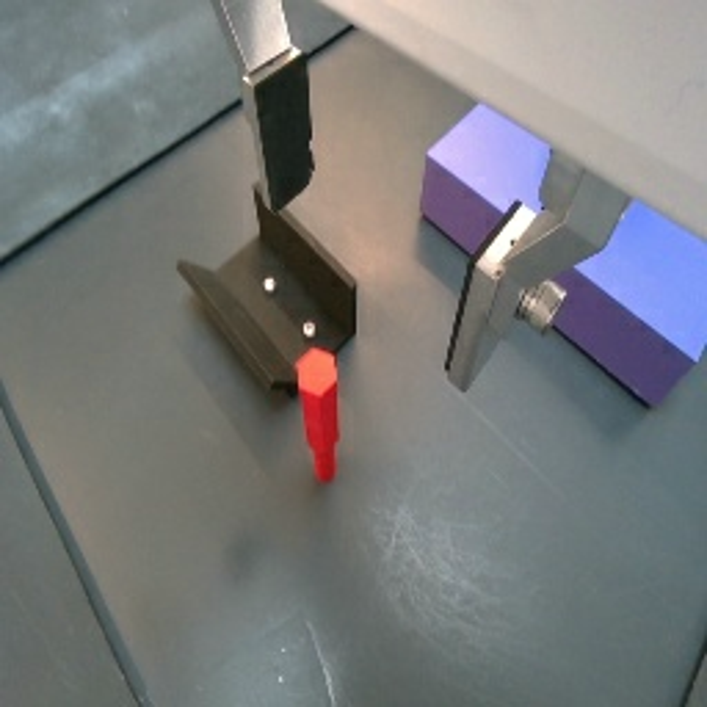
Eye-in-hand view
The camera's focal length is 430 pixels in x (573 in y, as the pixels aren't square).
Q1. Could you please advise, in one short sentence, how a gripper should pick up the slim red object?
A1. Close the fingers gently around its upper, thicker part and lift it straight up.

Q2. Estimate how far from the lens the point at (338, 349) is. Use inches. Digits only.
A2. 14

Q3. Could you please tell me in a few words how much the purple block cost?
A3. Sorry, the photo can't show that.

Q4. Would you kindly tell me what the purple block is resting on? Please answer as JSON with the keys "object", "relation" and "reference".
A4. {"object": "purple block", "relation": "on", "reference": "dark grey surface"}

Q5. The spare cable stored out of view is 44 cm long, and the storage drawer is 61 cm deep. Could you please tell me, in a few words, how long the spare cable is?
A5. It is 44 cm long.

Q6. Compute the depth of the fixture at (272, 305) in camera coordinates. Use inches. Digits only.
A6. 14

